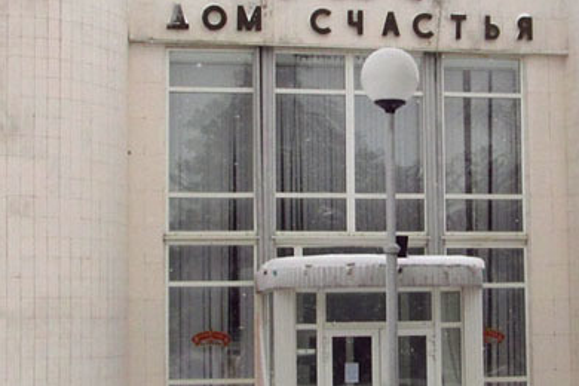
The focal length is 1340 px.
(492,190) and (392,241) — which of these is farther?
(492,190)

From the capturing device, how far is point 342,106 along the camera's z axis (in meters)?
22.5

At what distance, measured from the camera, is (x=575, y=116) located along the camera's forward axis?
2277cm

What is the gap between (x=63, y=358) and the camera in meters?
20.2

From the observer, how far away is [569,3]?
908 inches

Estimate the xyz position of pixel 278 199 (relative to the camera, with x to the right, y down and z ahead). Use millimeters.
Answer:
(-181, 109, 22146)

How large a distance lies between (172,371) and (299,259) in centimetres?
350

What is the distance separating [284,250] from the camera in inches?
873

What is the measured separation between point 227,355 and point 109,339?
6.78 feet

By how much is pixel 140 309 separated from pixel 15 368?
246cm

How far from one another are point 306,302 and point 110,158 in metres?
3.97

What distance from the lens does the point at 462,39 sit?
2268 centimetres

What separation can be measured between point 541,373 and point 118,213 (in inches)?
297

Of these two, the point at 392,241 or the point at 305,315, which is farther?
the point at 305,315

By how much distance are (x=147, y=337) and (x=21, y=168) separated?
3.45m

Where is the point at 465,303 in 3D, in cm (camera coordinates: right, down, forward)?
(259, 163, 1977)

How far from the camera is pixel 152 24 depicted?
2185 centimetres

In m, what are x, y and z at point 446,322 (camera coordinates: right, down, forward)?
(2.32, 1.92, 19.87)

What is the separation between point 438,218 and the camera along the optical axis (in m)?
22.6

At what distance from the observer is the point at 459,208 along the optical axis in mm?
22772
